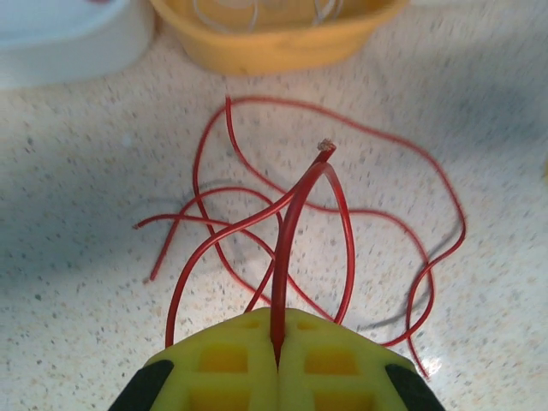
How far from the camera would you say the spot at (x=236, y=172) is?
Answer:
approximately 23.7 cm
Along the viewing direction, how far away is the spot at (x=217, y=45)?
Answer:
approximately 18.6 cm
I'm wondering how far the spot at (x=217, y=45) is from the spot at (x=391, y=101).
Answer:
approximately 14.1 cm
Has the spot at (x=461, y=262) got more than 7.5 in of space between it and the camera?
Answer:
yep
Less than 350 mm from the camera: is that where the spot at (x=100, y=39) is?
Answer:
yep
